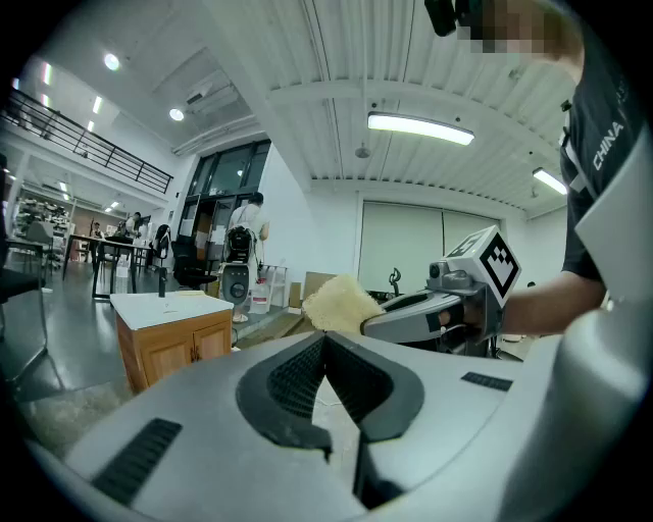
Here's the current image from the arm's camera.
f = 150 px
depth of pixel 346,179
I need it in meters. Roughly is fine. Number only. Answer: 2.91
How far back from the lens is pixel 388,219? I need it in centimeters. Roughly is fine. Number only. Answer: 292
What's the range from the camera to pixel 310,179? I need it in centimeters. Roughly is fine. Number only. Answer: 293
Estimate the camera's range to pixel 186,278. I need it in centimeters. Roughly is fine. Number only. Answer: 179
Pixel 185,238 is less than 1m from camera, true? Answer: no
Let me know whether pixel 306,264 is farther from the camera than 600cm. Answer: no
